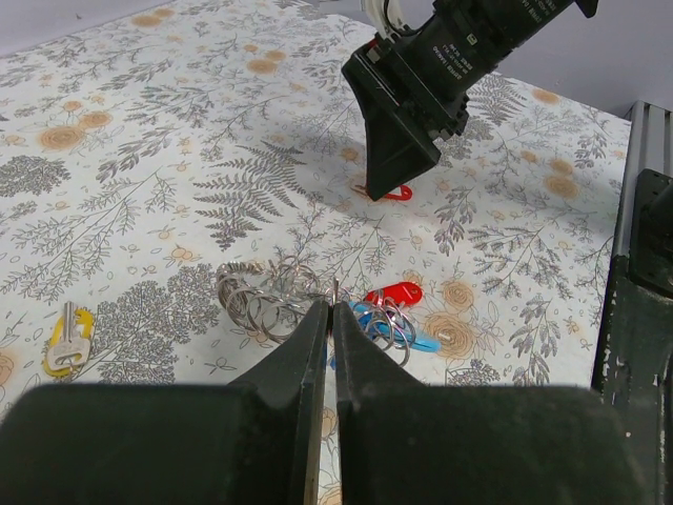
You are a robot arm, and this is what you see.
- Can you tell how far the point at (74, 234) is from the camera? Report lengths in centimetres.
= 32.8
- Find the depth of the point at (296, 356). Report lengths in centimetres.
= 9.4
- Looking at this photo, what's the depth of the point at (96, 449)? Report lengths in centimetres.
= 3.1
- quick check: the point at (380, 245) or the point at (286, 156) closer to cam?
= point at (380, 245)
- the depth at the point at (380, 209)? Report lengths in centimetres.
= 39.3
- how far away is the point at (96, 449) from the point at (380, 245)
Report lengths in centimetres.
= 33.8
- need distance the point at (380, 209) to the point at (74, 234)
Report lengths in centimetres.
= 26.4
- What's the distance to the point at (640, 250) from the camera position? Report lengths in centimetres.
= 38.9
